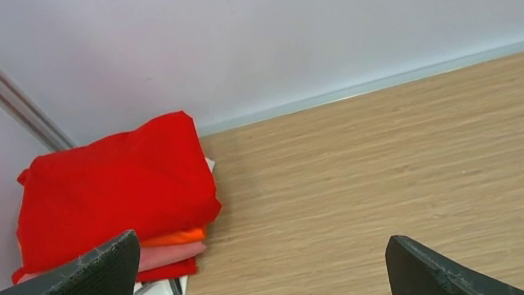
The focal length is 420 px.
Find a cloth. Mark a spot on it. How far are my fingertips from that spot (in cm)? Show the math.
Where the fingertips would meet: at (266, 243), depth ≈ 14.9 cm
Cloth: at (144, 180), depth ≈ 50.0 cm
Forward = object depth - fingertip depth = 50.0 - 14.9 = 35.1 cm
Right of the fingertips ≈ -15.5 cm
Down from the fingertips ≈ -3.3 cm
Total distance = √(forward² + right² + down²) = √(35.1² + (-15.5)² + (-3.3)²) = 38.5 cm
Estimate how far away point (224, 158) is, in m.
0.66
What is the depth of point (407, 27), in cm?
61.2
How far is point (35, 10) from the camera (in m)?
0.55
